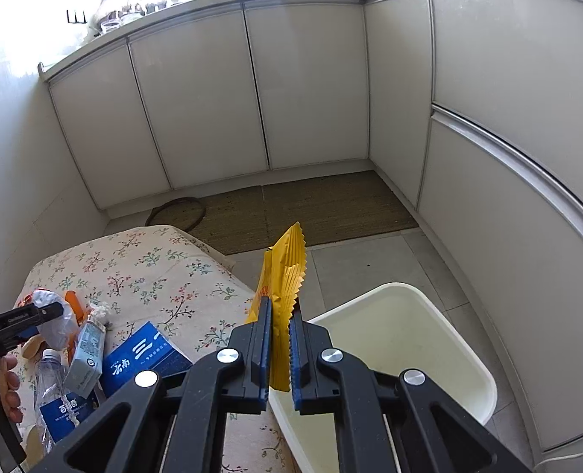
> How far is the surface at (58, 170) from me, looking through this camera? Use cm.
68.2 cm
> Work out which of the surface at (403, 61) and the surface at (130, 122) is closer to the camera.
The surface at (403, 61)
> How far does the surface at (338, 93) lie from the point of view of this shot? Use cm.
81.4 cm
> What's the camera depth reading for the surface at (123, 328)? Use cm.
30.2 cm
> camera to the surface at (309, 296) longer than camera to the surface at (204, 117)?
No
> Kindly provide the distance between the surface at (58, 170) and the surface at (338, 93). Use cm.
108.3 cm
